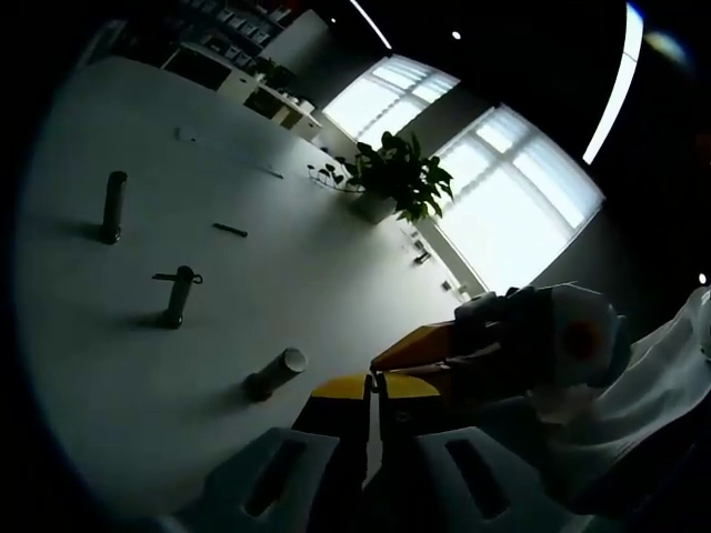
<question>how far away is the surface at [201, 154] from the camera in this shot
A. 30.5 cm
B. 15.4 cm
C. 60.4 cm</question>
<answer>A</answer>
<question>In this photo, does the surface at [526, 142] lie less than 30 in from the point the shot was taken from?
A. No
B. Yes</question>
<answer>A</answer>
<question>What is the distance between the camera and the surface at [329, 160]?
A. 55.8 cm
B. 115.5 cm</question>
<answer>B</answer>
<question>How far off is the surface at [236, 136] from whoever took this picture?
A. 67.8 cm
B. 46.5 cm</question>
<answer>B</answer>
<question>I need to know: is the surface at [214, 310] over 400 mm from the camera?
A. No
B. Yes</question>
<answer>A</answer>
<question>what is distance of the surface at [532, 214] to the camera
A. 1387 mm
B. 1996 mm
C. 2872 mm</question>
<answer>B</answer>
